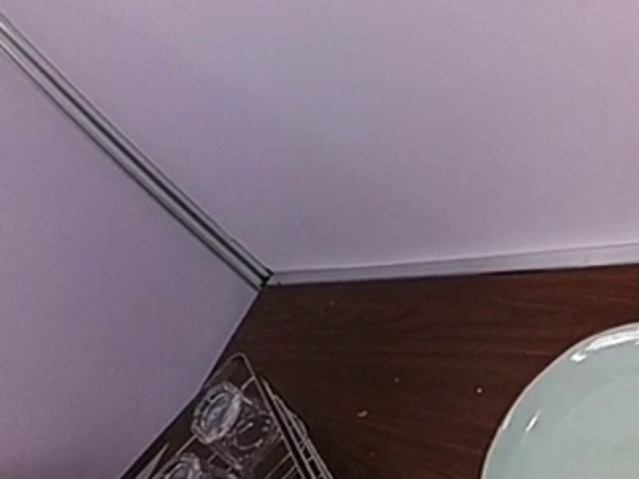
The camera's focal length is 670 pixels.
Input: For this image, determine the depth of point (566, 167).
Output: ~54.4 cm
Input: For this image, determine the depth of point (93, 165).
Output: ~94.5 cm
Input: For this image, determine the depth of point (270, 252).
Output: ~101.5 cm
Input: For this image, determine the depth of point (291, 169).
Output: ~78.5 cm
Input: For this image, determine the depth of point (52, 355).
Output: ~88.3 cm
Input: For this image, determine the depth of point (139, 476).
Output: ~67.7 cm
